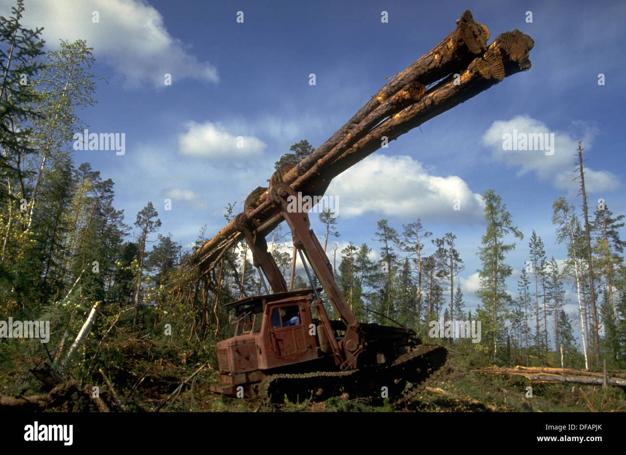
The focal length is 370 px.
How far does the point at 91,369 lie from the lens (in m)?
8.14

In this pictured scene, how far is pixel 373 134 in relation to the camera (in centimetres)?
617

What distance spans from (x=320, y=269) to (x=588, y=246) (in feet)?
76.4

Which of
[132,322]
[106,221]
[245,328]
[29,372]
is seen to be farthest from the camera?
[106,221]

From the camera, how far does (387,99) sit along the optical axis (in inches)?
239

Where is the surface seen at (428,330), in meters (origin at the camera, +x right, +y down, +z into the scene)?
(6.33, 5.64, 20.45)

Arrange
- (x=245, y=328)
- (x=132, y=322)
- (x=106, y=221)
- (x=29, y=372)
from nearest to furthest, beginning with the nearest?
(x=29, y=372), (x=245, y=328), (x=132, y=322), (x=106, y=221)

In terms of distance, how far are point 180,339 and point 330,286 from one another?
260 inches

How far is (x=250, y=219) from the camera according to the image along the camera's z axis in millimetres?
9430

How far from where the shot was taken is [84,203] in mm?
27812

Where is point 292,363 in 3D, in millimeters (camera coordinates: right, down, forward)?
(-419, 2796, 7668)

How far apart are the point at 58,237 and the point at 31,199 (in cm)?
238

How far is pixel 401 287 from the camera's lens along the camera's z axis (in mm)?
31016

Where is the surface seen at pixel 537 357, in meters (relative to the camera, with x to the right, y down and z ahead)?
(14.30, 8.31, 23.88)

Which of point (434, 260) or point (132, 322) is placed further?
point (434, 260)

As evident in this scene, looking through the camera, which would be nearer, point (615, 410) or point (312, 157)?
point (312, 157)

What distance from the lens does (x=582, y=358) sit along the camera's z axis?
26.6 m

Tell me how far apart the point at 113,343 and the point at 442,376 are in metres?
7.74

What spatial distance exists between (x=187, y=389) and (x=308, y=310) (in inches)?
124

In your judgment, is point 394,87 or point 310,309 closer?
point 394,87

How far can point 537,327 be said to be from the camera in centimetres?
4528
